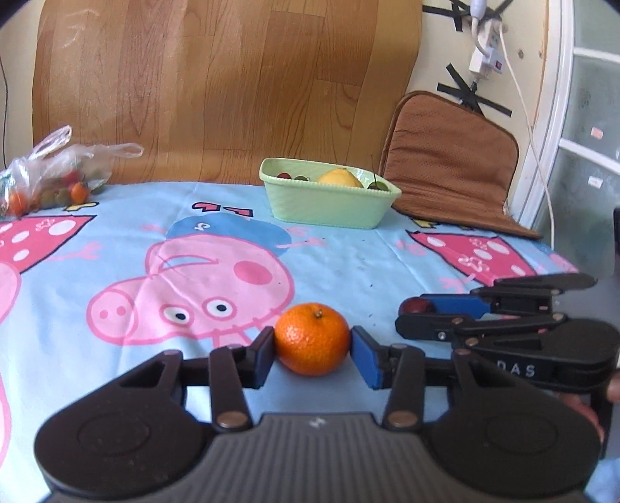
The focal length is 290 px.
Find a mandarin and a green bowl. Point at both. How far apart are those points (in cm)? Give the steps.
Mandarin: pixel (312, 339), depth ≈ 13.3 cm
Green bowl: pixel (329, 211), depth ≈ 32.7 cm
Difference across the image ≈ 9.9 cm
Depth difference = 32.7 - 13.3 = 19.4 cm
Straight-line distance = √(difference across the image² + depth difference²) = √(9.9² + 19.4²) = 21.8 cm
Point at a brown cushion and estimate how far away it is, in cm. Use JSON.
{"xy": [450, 162], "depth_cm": 53.8}
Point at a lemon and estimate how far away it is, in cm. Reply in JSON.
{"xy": [340, 178], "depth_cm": 33.0}
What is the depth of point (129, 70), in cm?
33.5
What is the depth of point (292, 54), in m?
0.38
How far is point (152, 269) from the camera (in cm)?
21.1
